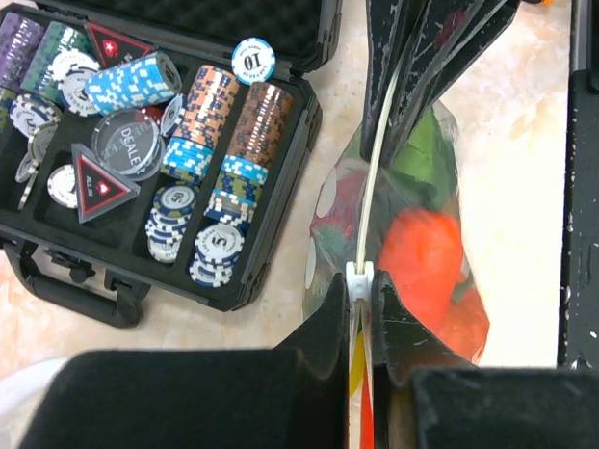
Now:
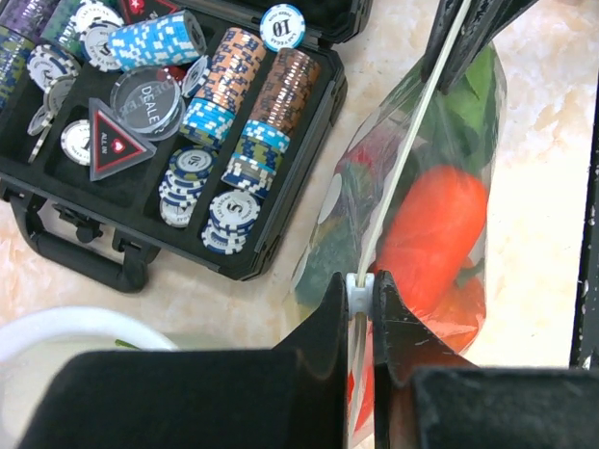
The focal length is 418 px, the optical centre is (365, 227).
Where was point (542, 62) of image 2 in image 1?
[512, 72]
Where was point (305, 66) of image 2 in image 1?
[278, 99]
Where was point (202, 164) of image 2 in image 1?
[185, 200]
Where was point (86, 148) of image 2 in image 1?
[72, 192]
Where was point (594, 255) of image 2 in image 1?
[574, 261]
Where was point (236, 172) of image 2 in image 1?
[217, 208]
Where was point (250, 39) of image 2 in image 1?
[223, 75]
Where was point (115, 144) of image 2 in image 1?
[99, 186]
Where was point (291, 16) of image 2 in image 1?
[260, 50]
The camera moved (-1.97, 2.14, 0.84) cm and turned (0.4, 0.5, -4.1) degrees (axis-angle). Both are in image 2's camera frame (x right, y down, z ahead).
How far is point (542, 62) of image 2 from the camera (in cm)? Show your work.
Same point in image 1: (512, 72)
Lens distortion: small
Without the rotation = (512, 72) rotated by (-0.4, -0.5, 4.1) degrees = (518, 86)
Shift in x = 518 − 542 = -24 px
Pixels from centre = 518 − 365 = 153 px
Depth = (focal length × move right − pixels from centre × move ahead) ÷ shift = (418 × (-1.97) − 153 × 0.84) ÷ (-24) = (-823.46 − 128.52) ÷ (-24) = -951.98 ÷ (-24) = 39.7 cm
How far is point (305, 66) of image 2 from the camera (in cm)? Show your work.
Same point in image 1: (278, 99)
Lens distortion: small
Without the rotation = (278, 99) rotated by (-0.4, -0.5, 4.1) degrees = (284, 96)
Shift in y = 96 − 66 = 30 px
Pixels from centre = 96 − 227 = -131 px
Depth = (focal length × move down − pixels from centre × move ahead) ÷ shift = (418 × 2.14 − (-131) × 0.84) ÷ 30 = (894.52 − (-110.04)) ÷ 30 = 1004.56 ÷ 30 = 33.5 cm
